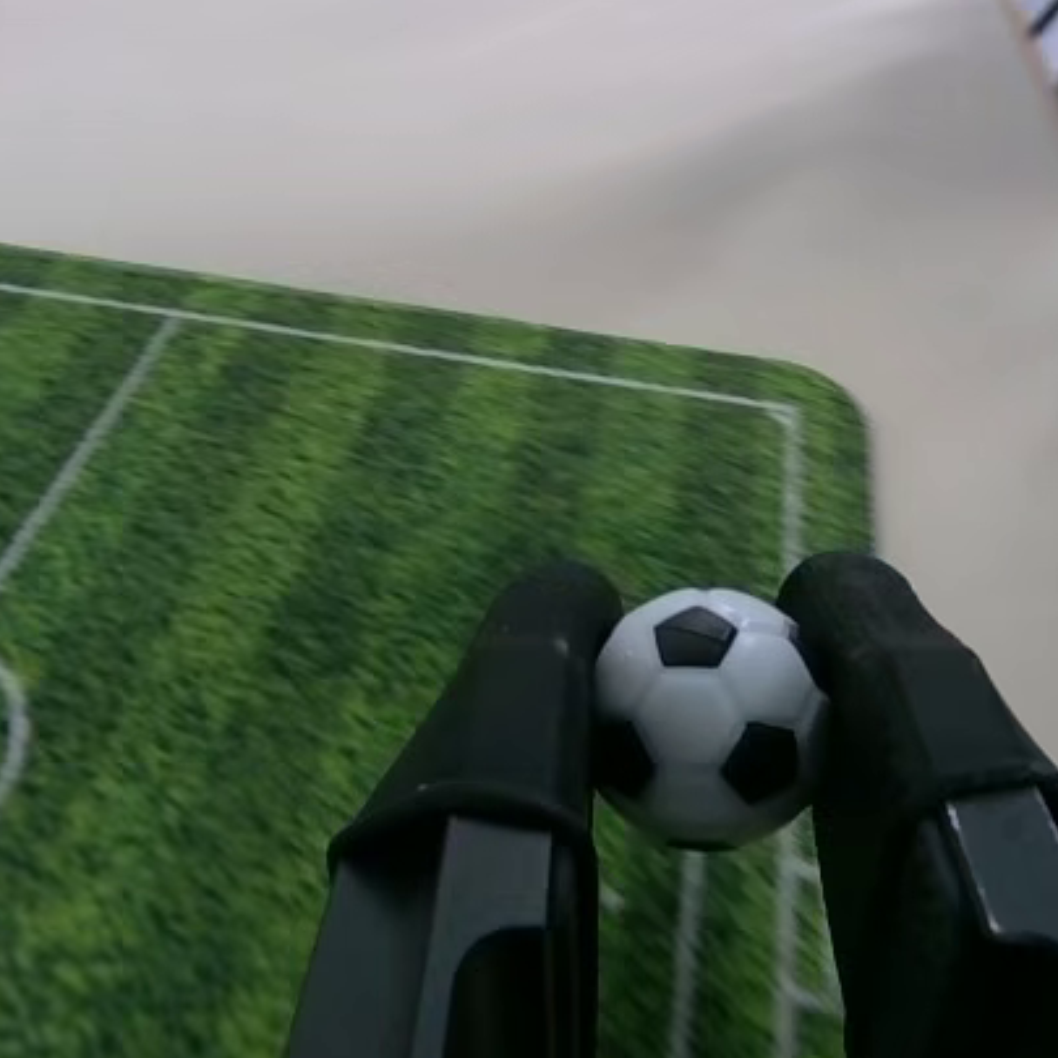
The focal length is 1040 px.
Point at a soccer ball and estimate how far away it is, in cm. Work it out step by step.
Position in the image: (706, 714)
Edges: (711, 589), (711, 847)
Size in pixels = 847 - 589 = 258 px
Real size ~ 2.1 cm
Distance from the camera = focal length * real size / size in pixels = 1040 * 2.1 / 258 = 8.5 cm
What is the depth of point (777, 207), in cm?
23.8
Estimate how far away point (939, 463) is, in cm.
18.3
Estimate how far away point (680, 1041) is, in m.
0.114
